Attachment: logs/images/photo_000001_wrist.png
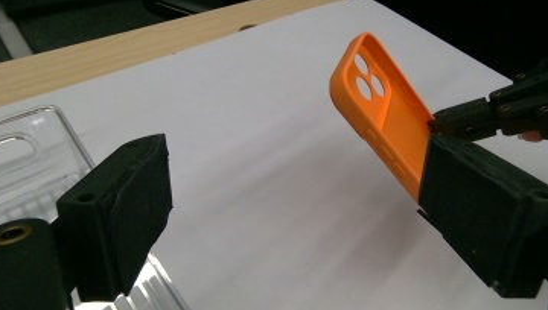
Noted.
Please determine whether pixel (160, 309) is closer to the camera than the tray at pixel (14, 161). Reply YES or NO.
YES
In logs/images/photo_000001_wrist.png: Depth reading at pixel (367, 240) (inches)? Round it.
11
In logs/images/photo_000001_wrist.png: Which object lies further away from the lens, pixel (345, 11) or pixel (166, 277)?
pixel (345, 11)
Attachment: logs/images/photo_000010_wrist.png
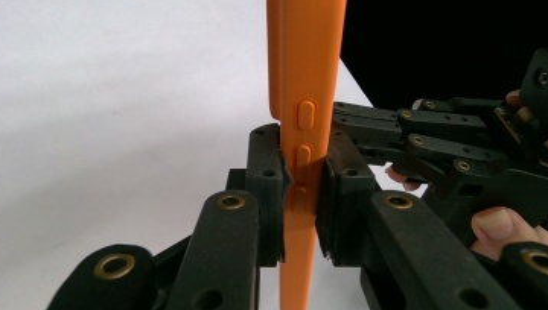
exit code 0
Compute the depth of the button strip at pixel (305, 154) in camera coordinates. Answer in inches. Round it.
4
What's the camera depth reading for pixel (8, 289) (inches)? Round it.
6
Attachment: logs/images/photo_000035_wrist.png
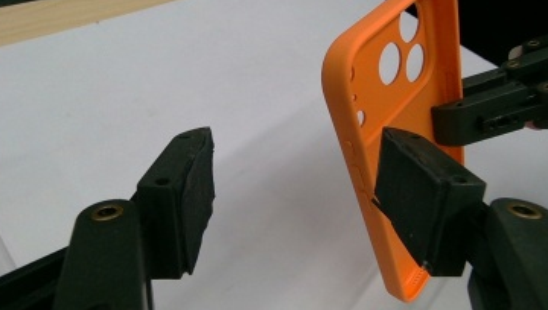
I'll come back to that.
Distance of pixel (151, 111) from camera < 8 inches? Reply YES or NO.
NO
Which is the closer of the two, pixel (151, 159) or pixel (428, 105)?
pixel (428, 105)
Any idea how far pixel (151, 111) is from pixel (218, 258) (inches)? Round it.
6
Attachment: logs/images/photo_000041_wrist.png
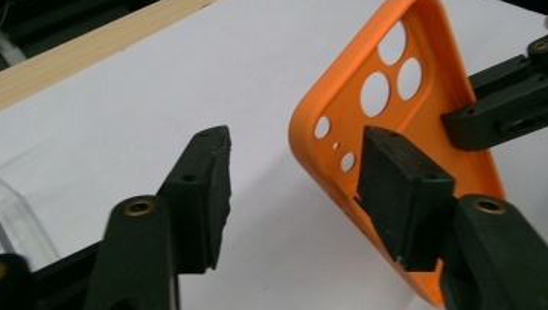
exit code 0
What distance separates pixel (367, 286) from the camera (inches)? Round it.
9
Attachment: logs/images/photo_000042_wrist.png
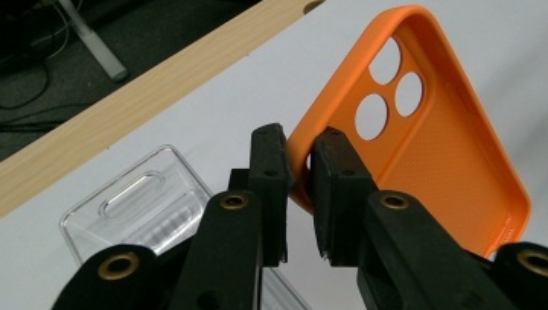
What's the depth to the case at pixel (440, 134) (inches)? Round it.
6
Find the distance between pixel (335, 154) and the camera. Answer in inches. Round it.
4
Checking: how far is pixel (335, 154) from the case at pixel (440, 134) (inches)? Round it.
3
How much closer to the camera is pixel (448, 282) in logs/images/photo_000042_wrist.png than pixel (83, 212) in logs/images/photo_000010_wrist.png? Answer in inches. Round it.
5
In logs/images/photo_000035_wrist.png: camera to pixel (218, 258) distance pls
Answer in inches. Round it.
9
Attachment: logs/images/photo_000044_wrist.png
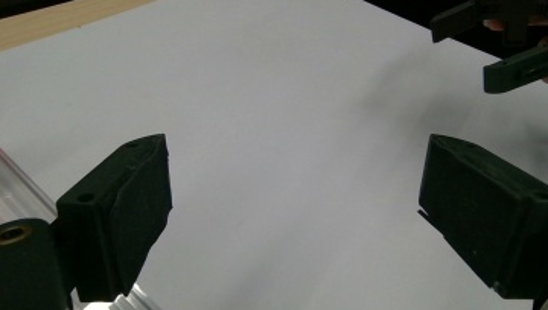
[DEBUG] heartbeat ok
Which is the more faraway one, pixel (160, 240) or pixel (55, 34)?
pixel (55, 34)
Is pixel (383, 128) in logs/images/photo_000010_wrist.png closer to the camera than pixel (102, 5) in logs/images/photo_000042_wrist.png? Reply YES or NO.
YES
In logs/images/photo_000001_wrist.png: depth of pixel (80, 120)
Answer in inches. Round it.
12
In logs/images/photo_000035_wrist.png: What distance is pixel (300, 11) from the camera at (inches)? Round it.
17
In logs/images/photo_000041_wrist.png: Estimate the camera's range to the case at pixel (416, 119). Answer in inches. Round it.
6
